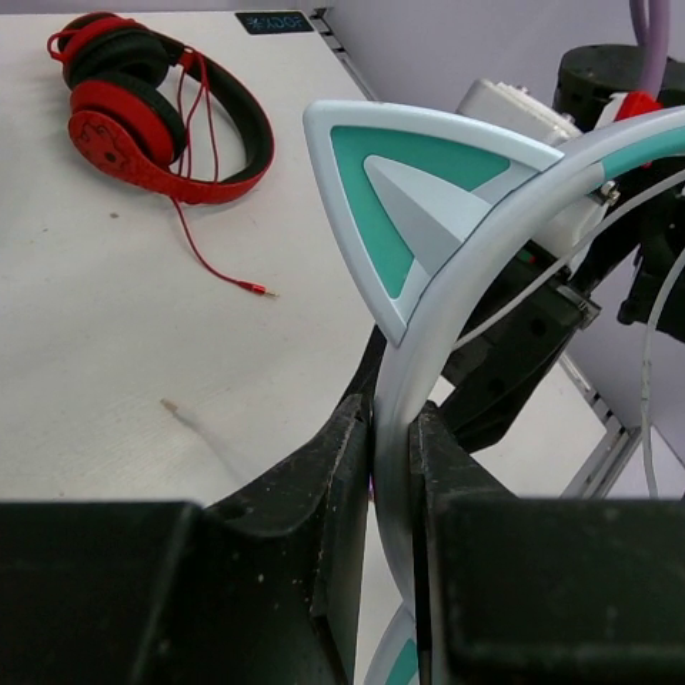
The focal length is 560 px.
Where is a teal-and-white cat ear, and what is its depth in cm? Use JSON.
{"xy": [410, 177], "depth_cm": 11.6}
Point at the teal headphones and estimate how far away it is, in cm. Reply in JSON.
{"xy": [428, 231], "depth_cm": 11.8}
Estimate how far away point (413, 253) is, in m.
0.120
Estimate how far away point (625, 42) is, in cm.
59.8
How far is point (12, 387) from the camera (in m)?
0.390
